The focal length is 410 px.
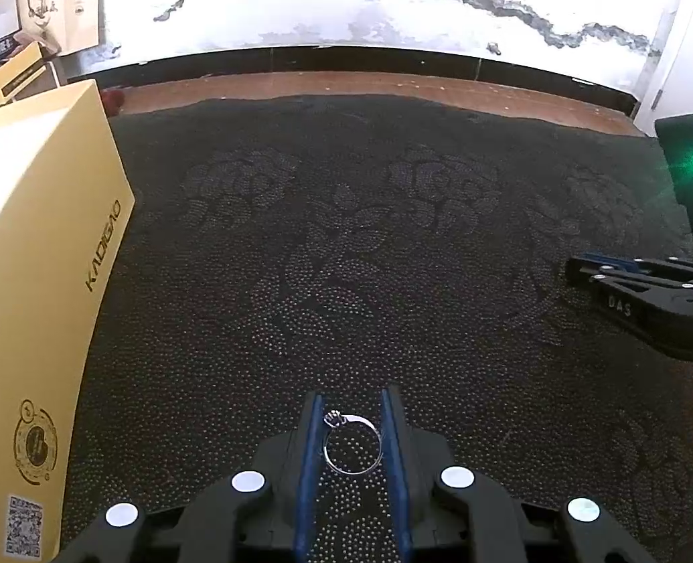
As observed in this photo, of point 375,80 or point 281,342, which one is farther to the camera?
point 375,80

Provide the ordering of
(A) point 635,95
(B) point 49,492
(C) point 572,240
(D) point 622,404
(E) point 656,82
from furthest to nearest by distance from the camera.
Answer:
(A) point 635,95, (E) point 656,82, (C) point 572,240, (D) point 622,404, (B) point 49,492

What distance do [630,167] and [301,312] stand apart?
0.40m

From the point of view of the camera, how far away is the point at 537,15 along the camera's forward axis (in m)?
1.22

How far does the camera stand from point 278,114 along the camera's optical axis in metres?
0.37

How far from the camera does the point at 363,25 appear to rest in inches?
50.89

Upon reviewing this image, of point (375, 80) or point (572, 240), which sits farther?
point (375, 80)

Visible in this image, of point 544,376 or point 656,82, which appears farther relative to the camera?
point 656,82

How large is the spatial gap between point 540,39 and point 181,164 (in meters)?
1.60

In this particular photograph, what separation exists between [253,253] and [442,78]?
149.7 centimetres

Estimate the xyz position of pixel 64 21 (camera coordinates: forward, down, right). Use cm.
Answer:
(95.5, -91.3, -96.8)

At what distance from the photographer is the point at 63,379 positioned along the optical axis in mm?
174

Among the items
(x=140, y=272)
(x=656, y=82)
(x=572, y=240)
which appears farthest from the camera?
(x=656, y=82)

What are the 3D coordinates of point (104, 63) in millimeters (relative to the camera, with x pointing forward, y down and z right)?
(1279, -889, -968)

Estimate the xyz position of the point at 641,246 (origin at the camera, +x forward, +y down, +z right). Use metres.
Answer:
(0.289, -0.033, 0.256)

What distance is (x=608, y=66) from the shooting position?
1.35 m

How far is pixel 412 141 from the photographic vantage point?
13.74 inches

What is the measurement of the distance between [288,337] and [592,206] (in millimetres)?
285

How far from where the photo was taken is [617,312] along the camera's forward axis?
0.17 metres

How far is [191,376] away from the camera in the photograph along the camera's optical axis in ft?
0.67

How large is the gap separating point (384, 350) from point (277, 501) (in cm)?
15.2

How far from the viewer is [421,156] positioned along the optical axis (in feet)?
1.10

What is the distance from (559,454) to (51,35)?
170.1cm
